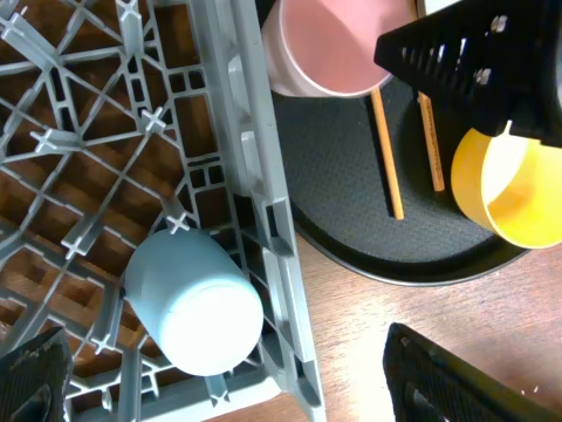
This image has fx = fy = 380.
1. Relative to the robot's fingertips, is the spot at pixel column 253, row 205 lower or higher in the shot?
Higher.
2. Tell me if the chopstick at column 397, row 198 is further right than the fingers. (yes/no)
Yes.
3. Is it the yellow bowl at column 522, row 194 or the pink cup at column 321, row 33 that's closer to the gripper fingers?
The pink cup.
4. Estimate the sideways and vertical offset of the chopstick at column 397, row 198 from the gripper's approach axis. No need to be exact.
14 cm to the right / 6 cm down.
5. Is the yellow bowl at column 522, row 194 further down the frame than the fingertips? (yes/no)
No.
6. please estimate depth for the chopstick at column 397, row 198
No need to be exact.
32 cm.
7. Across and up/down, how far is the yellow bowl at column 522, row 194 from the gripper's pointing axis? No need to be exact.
26 cm to the right / 6 cm down.
